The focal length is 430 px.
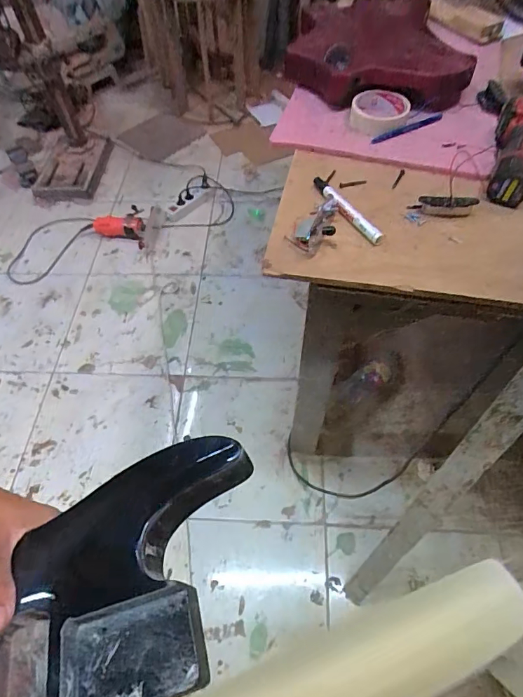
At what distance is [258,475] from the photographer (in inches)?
44.12

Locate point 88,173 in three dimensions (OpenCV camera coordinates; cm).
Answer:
(-67.5, -68.4, 168.5)

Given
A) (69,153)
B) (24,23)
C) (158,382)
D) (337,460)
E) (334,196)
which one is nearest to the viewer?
(334,196)

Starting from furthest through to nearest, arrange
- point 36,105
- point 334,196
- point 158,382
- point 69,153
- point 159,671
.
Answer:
point 36,105 > point 69,153 > point 158,382 > point 334,196 > point 159,671

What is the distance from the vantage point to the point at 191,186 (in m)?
1.596

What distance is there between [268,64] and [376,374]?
5.747ft

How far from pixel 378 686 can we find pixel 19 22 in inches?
78.29

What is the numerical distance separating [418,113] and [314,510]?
2.778 ft

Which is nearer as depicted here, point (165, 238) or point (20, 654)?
point (20, 654)

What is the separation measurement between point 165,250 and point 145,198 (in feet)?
0.808

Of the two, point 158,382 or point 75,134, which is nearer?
point 158,382

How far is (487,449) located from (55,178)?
1.849 metres

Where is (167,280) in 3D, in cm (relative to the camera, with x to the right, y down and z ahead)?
(-31.9, -23.1, 146.0)

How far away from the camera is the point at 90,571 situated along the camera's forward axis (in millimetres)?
303

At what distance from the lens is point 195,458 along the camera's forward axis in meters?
0.339

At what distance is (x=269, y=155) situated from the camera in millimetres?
2027

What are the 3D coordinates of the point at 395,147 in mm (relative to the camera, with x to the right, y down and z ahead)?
(201, -301, 646)

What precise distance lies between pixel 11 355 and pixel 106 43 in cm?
154.0

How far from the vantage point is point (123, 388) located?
1.238m

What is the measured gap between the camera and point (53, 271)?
152.3 cm

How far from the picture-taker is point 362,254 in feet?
1.758

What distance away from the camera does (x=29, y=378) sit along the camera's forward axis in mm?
1267
